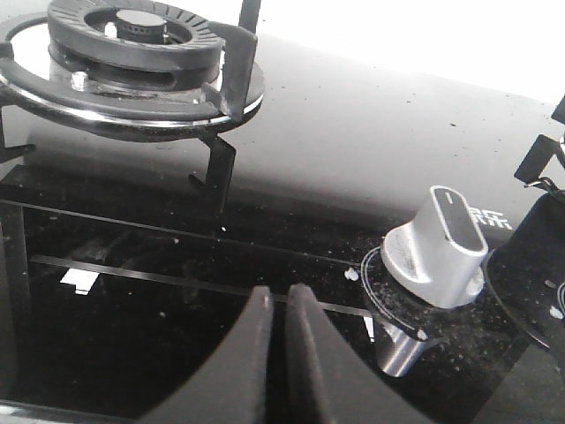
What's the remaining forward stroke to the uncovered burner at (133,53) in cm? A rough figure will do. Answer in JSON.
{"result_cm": 17}

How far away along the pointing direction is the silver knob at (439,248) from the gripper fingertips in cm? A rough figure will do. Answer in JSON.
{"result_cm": 5}

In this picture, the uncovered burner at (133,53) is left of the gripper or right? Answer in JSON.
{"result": "left"}

